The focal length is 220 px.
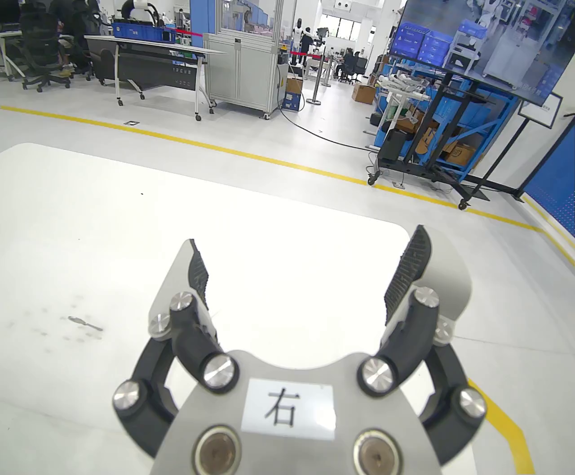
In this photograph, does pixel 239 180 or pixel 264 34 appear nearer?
pixel 239 180

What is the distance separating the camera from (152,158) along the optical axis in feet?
6.26

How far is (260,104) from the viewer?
10.115ft

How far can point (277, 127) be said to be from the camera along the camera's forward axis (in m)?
2.97

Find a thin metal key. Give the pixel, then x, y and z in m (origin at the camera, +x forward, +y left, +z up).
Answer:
(83, 322), at (0.254, 0.255, -0.121)

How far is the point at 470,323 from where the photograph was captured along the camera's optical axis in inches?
44.84

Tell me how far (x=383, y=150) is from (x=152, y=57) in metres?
2.95

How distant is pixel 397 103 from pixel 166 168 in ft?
10.46

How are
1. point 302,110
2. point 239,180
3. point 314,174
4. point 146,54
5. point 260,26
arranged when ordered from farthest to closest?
1. point 302,110
2. point 260,26
3. point 146,54
4. point 314,174
5. point 239,180

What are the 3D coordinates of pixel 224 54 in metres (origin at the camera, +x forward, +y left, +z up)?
(2.695, 0.782, 2.230)

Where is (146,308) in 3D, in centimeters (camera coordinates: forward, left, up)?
(28.1, 18.6, -10.9)

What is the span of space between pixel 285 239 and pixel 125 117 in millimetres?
3101

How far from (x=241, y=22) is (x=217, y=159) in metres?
2.10

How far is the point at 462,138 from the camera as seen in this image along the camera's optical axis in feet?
7.72

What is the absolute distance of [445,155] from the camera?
97.12 inches

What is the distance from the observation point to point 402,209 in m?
1.87

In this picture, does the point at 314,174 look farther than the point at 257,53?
No

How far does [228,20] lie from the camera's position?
104.67 inches
